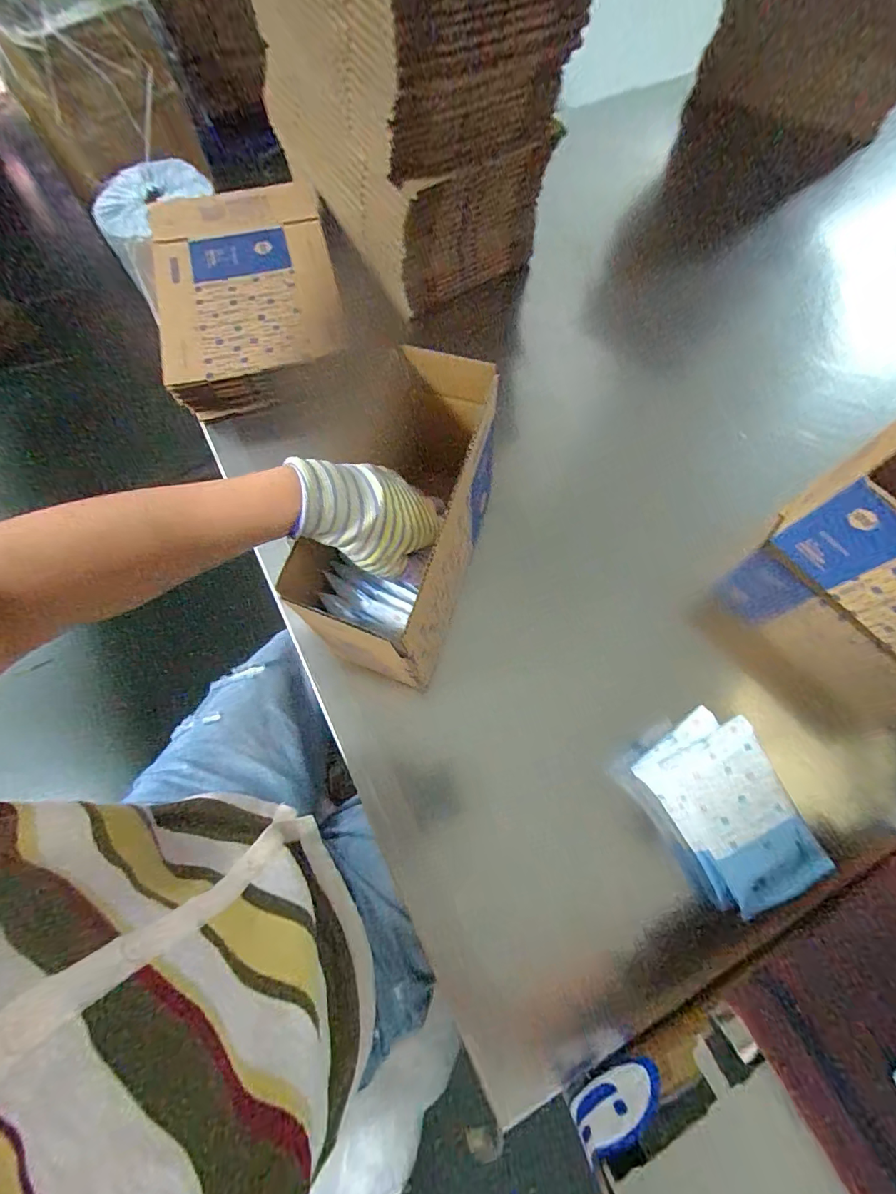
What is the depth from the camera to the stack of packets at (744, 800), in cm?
38.3
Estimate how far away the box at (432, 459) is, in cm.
42.4
